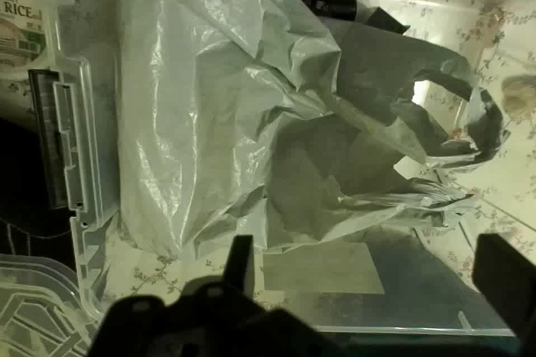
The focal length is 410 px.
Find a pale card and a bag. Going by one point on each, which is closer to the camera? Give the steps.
Pale card: pixel (323, 269), depth ≈ 58.0 cm
Bag: pixel (196, 134), depth ≈ 40.1 cm
Comparison: 40.1 < 58.0
Closer to the camera: bag
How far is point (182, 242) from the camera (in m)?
0.439
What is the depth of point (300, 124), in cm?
44.3
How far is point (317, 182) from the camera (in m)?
0.414
